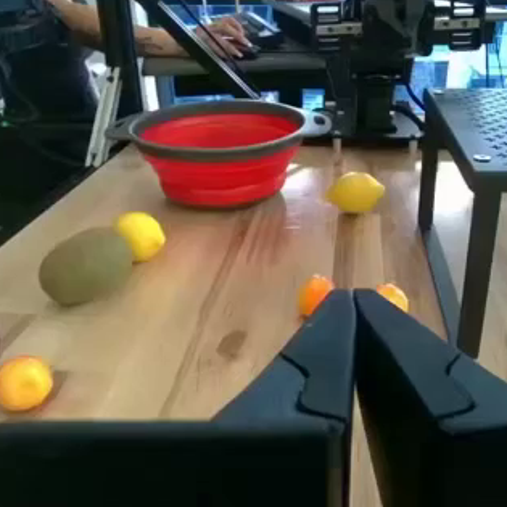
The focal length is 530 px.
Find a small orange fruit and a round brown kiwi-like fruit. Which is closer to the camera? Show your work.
Small orange fruit: at (21, 385), depth: about 30.3 cm
Round brown kiwi-like fruit: at (86, 266), depth: about 39.5 cm
Compare the depths: 30.3 < 39.5
Closer to the camera: small orange fruit
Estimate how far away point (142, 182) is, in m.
0.635
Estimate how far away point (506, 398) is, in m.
0.062
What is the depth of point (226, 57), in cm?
102.9
